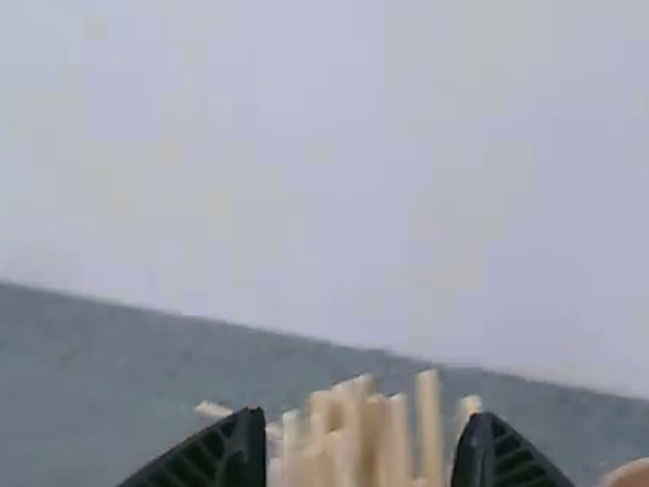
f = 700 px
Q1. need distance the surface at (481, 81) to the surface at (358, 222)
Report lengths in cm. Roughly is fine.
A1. 12cm

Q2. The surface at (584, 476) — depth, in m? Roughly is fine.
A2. 0.41m

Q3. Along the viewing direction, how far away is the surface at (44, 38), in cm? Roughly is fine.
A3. 45cm

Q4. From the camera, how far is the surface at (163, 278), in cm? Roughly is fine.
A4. 53cm

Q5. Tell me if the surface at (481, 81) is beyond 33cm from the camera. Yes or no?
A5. Yes

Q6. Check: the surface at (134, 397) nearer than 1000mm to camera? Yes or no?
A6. Yes

